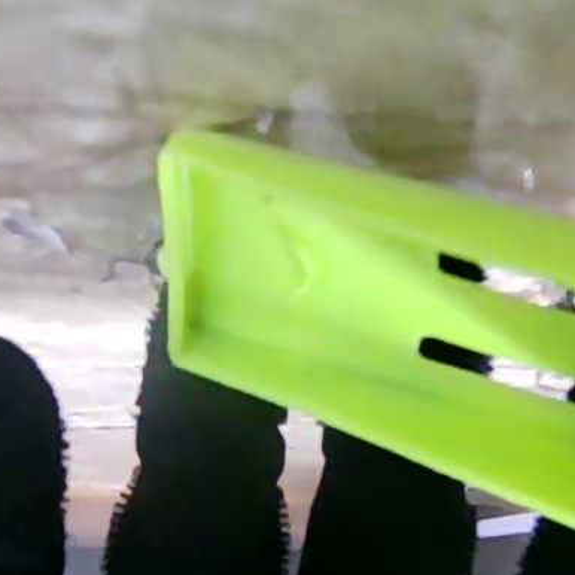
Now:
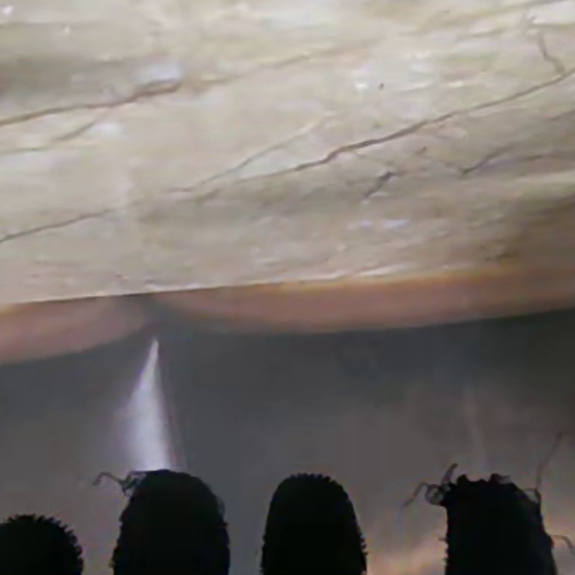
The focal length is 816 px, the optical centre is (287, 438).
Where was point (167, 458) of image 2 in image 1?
out of view
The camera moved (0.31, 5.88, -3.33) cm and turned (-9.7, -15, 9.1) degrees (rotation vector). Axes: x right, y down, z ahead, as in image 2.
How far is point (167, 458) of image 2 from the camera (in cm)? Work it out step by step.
In image 1: out of view, so can't triangulate
Depth by eye ≈ 49.7 cm
